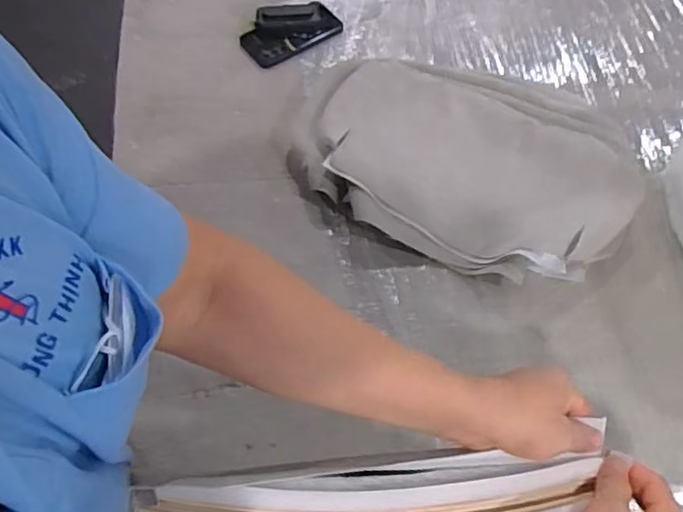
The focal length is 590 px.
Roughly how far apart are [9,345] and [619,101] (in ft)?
3.544

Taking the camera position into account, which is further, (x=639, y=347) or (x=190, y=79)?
(x=190, y=79)

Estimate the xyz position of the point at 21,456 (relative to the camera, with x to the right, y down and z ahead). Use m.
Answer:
(-0.139, 0.088, 0.258)

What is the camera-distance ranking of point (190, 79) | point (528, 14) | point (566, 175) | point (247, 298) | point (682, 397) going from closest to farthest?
1. point (247, 298)
2. point (682, 397)
3. point (566, 175)
4. point (190, 79)
5. point (528, 14)

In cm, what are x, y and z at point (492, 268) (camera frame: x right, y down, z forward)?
(20.0, 1.6, 78.1)

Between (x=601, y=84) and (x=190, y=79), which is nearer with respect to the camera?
(x=190, y=79)

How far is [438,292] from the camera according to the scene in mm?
785

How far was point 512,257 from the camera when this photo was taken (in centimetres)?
77.1

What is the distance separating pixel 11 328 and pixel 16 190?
5.9 cm

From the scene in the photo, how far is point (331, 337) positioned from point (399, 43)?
2.335 ft

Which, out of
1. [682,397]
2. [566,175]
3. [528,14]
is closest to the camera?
[682,397]

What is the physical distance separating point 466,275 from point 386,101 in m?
0.300

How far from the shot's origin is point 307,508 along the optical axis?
0.464 metres

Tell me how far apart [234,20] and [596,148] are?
60.7 centimetres

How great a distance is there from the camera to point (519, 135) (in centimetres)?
88.6

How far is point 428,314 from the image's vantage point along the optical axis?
77.7 centimetres

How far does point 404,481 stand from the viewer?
0.486 meters

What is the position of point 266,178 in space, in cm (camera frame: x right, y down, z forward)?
(-10.8, -11.2, 85.3)

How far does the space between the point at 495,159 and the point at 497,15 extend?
338mm

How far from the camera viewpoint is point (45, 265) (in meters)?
0.265

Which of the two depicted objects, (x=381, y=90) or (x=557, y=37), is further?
(x=557, y=37)

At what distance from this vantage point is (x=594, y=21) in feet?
3.433

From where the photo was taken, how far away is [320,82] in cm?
93.2
